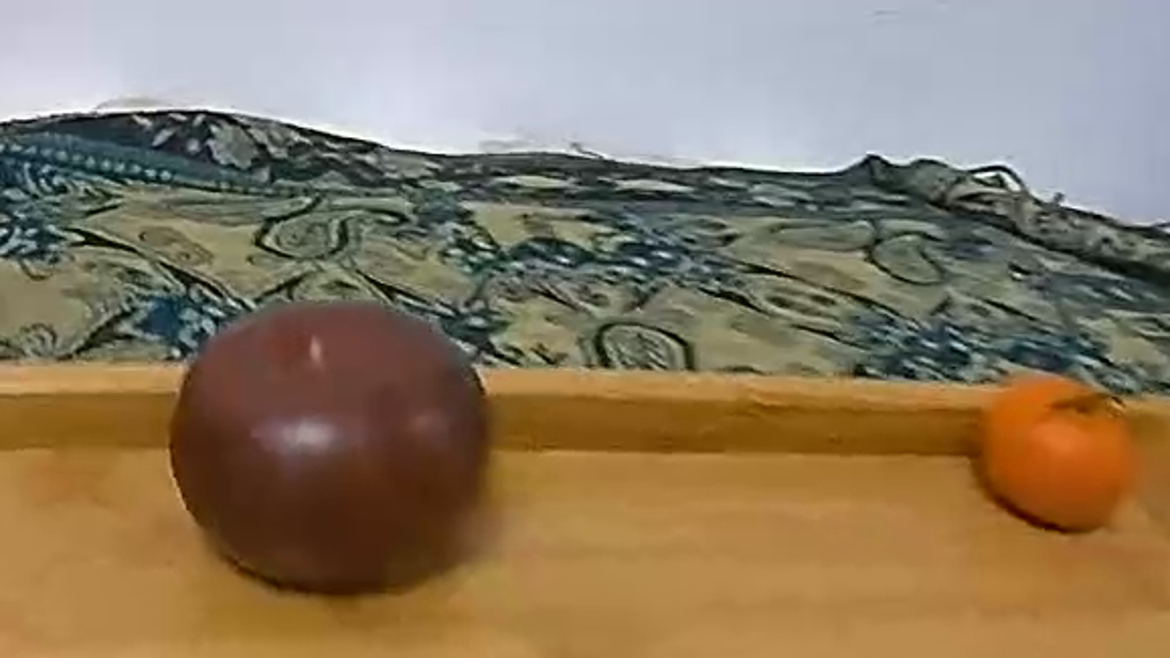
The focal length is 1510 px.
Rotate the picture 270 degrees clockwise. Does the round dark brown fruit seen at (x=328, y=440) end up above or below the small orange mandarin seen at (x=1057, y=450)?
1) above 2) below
2)
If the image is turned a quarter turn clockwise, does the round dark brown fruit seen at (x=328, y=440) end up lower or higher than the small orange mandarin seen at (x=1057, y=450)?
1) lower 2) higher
2)
